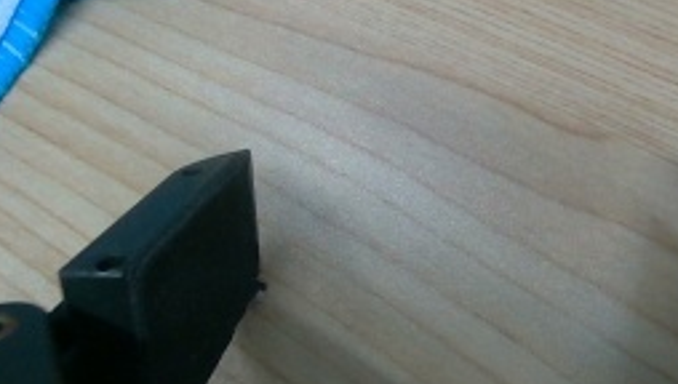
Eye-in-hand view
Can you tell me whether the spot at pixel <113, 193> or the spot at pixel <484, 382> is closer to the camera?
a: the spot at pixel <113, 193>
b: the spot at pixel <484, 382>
b
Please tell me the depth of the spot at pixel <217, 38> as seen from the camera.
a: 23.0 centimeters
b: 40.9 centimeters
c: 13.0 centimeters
c
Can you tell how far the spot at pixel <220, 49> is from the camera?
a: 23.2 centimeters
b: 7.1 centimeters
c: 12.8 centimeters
c
